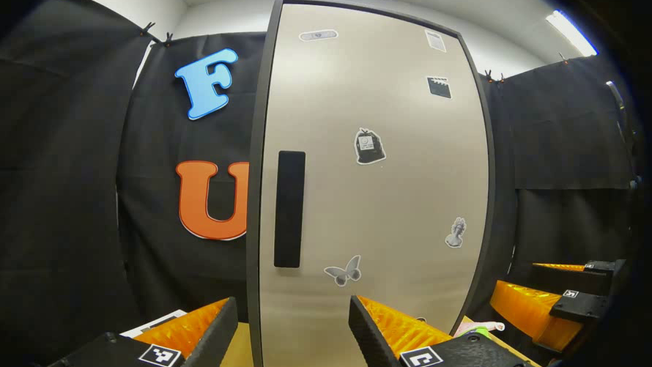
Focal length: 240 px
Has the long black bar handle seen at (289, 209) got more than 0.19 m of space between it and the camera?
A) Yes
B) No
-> A
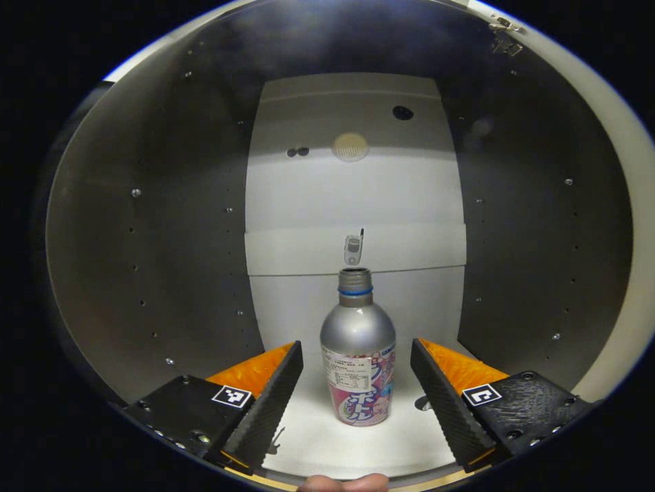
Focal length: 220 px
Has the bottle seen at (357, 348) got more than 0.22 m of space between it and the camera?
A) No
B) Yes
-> A
